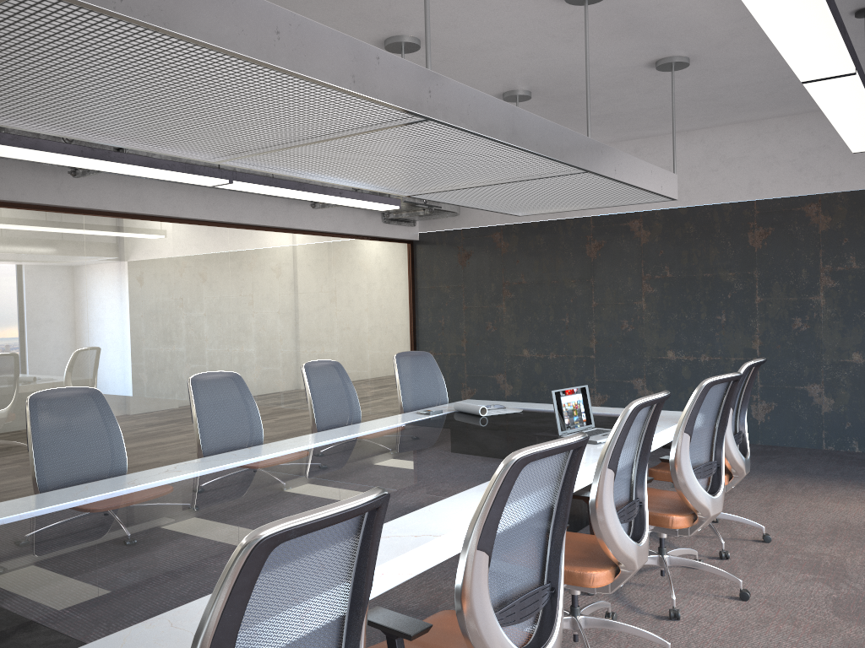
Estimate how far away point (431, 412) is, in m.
5.458
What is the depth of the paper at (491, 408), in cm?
550.7
